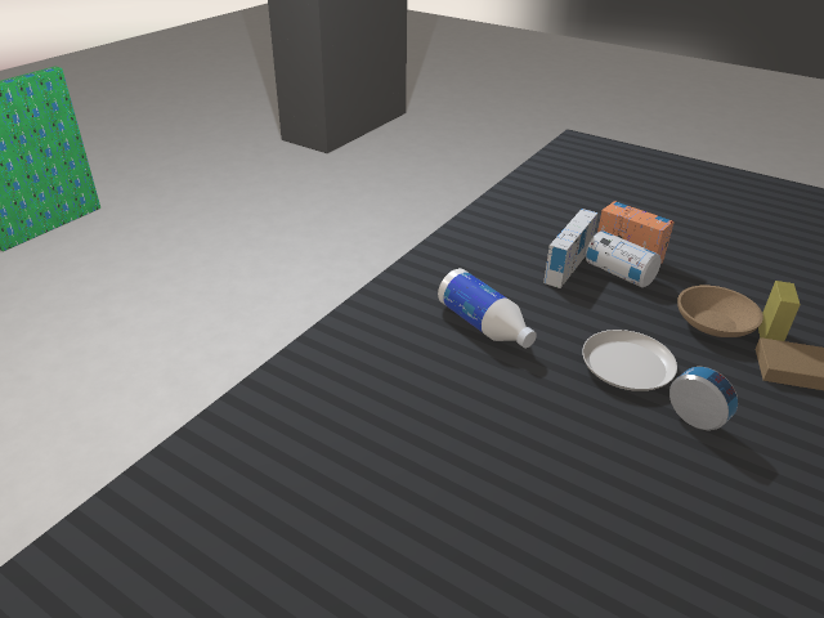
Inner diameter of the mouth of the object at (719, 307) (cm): 12.5
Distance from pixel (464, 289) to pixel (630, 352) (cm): 28.3
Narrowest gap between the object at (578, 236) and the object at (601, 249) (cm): 0.8
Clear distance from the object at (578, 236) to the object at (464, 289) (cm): 14.1
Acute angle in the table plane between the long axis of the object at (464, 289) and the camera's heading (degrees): 38
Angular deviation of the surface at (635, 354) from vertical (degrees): 90
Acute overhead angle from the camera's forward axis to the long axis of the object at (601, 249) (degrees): 45
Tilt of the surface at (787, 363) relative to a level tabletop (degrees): 0
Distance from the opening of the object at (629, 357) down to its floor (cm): 1.4
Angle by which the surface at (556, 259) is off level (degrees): 90
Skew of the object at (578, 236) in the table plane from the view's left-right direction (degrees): 59
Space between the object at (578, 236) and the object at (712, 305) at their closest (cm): 19.4
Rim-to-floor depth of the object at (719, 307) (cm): 3.0
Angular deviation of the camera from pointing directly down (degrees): 54
